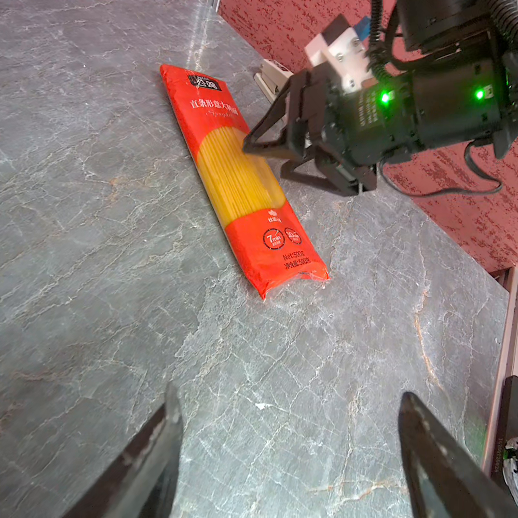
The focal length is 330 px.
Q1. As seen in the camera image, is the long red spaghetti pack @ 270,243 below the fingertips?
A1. No.

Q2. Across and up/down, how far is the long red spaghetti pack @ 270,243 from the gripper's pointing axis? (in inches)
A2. Go 0.6 in to the left and 2.5 in down.

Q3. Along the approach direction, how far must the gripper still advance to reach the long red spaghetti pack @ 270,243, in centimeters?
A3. That'd be 20.7 cm.

